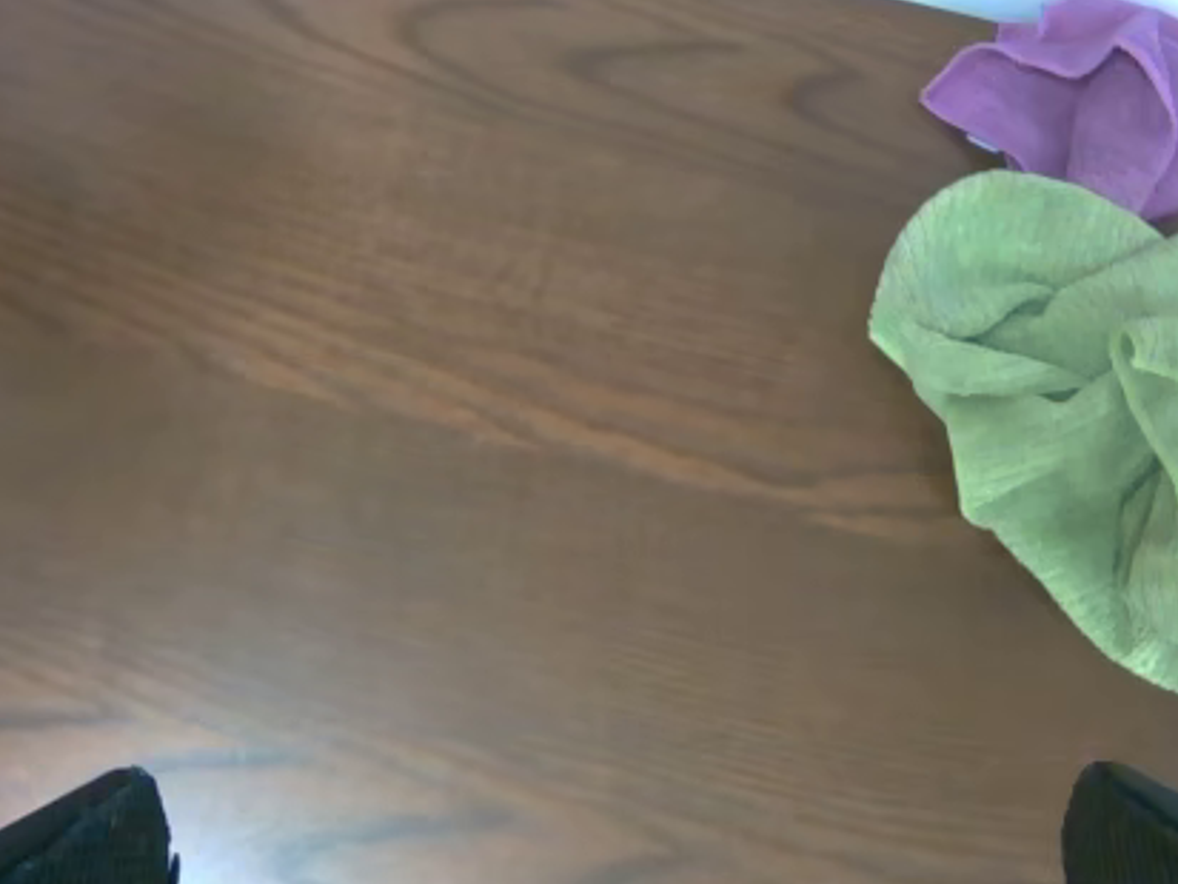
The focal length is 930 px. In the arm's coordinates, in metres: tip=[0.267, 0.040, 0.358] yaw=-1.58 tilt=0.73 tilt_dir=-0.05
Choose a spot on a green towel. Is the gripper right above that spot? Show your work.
Green towel: pixel (1165, 440)
Where the gripper would land: (575, 798)
Error right in the image ≈ 0.273 m
Error up in the image ≈ 0.163 m
Image right, in the arm's axes = (cos(yaw), sin(yaw)) = (cos(-1.58), sin(-1.58)) = (-0.009, -1.000)
Image up, in the arm's axes = (-sin(yaw), cos(yaw)) = (1.000, -0.009)
Move = error right × image right + error up × image up = 0.273 × (-0.009, -1.000) + 0.163 × (1.000, -0.009) = (0.161, -0.274) m
Target = tip + move = (0.267, 0.040) + (0.161, -0.274) = (0.428, -0.234) m
Length of the move = √(0.161² + (-0.274)²) = 0.318 m
Lined up (within 0.02 m)? 0.318 ≥ 0.02, so no
